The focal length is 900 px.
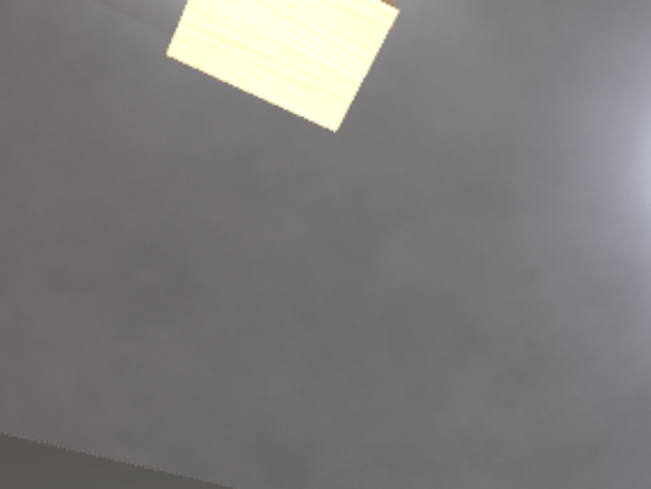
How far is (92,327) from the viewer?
0.482 m

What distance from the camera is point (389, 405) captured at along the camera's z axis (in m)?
0.515

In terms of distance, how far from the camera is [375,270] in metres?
0.475

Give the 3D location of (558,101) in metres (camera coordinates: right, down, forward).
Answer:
(0.112, -0.068, 0.438)

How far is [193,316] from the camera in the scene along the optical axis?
0.482 meters

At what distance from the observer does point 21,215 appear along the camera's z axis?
0.451 meters

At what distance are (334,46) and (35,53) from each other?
14.1 centimetres

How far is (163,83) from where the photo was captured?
16.69 inches

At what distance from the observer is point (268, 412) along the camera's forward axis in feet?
1.683

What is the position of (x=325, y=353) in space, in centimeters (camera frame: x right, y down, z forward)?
(0.0, 6.0, 49.7)

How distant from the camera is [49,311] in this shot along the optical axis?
47.6 centimetres
